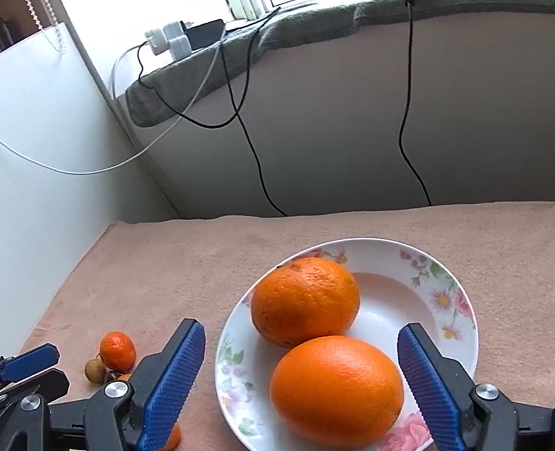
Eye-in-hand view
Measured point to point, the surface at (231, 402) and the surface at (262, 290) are 8.0 centimeters apart.
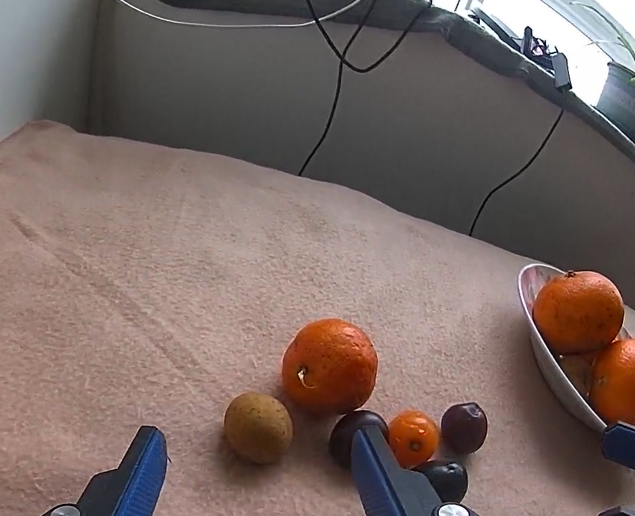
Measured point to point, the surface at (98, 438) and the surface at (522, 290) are 26.9 centimeters apart.
